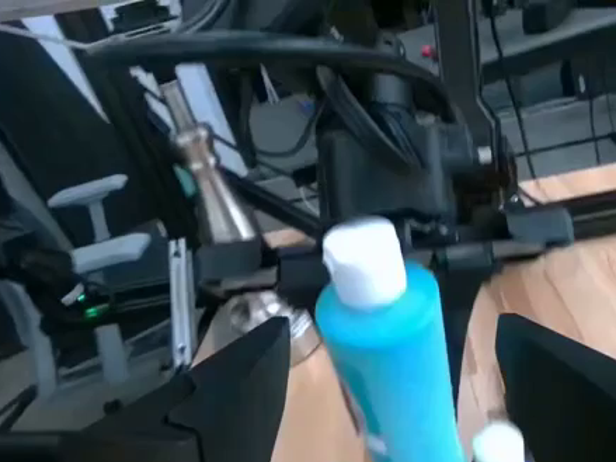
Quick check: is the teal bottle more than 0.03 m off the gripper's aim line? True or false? False
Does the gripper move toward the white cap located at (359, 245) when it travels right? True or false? False
